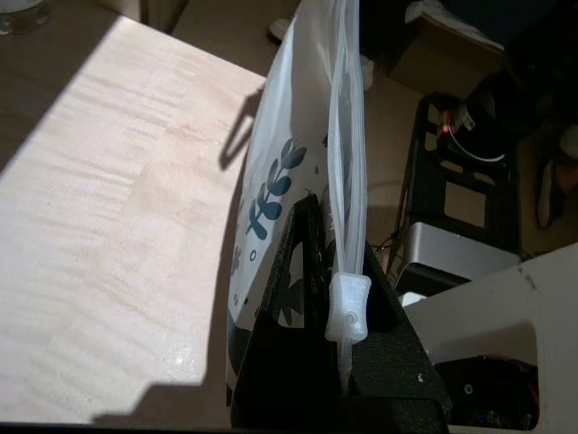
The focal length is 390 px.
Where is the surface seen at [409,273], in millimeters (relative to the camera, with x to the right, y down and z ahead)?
(133, 63, 433)

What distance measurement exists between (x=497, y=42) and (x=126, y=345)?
138.6 centimetres

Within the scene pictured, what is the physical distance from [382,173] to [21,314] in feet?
4.06

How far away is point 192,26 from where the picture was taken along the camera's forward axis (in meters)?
1.29

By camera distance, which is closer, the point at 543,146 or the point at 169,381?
the point at 169,381

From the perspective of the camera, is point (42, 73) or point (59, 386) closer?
point (59, 386)

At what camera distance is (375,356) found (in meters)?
0.07

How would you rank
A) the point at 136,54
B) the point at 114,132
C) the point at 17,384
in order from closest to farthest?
the point at 17,384 < the point at 114,132 < the point at 136,54

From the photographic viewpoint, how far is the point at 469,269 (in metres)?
0.44

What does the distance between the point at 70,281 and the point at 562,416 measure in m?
0.28

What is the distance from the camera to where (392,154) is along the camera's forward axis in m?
1.40

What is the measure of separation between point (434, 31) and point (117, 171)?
132.4 centimetres

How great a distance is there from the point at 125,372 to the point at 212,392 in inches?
2.10

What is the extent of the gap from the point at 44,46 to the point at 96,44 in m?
0.04

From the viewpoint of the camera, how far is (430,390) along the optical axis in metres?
0.07

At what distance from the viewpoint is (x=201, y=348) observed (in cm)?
24.7

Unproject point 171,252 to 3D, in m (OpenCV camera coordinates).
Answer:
(-0.080, 0.024, 0.265)

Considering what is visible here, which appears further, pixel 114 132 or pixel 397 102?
pixel 397 102

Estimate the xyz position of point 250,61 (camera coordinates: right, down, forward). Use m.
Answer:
(-0.131, -0.519, 1.318)

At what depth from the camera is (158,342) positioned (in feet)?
0.79

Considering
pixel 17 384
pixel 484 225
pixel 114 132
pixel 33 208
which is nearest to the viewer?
pixel 17 384

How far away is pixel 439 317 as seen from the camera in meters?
0.33

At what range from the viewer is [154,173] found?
0.28 metres
